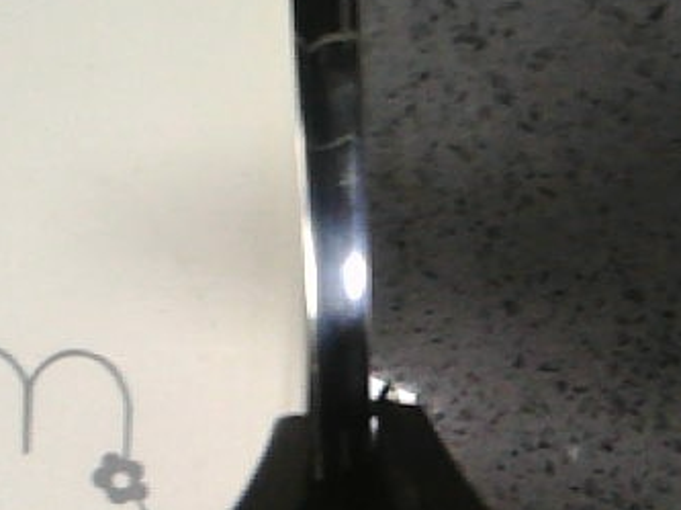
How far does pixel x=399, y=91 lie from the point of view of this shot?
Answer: approximately 20.5 centimeters
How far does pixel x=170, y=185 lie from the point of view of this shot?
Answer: approximately 21.2 centimeters
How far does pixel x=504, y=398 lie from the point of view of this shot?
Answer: approximately 21.0 centimeters
